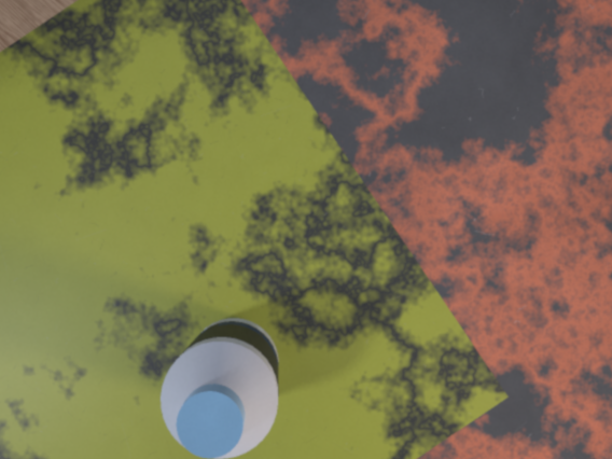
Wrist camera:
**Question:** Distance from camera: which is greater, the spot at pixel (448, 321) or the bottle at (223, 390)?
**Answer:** spot at pixel (448, 321)

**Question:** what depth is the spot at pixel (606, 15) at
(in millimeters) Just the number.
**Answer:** 387

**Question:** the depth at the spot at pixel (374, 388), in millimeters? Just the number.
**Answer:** 373

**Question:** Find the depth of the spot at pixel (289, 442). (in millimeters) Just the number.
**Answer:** 370

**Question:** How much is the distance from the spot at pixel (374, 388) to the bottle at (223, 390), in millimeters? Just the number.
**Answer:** 154

